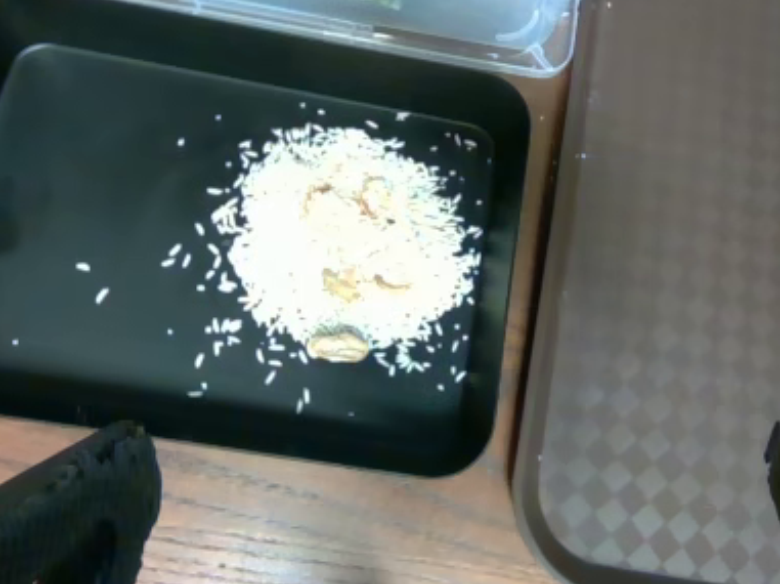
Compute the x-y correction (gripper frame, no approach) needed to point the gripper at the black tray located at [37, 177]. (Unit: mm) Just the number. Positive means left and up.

202, -50

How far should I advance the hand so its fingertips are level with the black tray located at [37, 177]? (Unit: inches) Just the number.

8.7

